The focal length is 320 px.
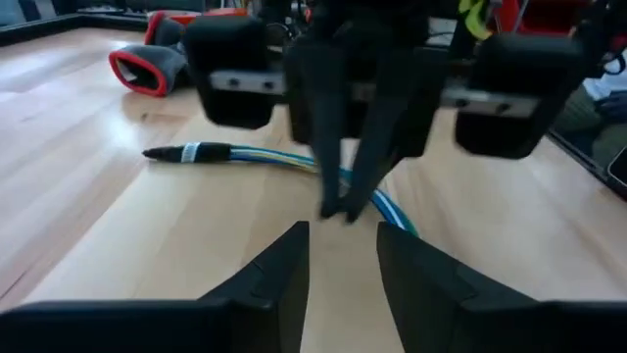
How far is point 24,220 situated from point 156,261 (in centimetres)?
9.2

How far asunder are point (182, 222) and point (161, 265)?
0.114ft

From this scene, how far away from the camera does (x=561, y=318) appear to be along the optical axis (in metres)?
0.04

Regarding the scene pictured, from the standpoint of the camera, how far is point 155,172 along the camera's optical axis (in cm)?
24.2

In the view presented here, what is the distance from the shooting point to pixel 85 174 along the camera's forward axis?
0.23 metres

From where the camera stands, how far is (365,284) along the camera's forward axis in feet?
0.57

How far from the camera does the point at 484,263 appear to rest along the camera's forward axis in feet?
0.64

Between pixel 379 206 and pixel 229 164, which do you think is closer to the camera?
pixel 379 206

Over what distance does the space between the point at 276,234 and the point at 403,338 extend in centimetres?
12.5

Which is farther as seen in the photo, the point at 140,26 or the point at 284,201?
the point at 140,26

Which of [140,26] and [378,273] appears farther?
[140,26]

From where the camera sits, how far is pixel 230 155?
25.7 cm

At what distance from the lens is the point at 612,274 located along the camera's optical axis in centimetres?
19.7

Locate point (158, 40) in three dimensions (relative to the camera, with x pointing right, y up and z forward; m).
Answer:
(-0.213, 0.187, 0.424)

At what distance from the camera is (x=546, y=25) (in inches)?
85.73

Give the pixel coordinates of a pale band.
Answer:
(187, 154)

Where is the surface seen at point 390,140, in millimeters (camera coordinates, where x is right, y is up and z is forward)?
(33, 17, 140)

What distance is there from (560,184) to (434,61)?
22.2 cm
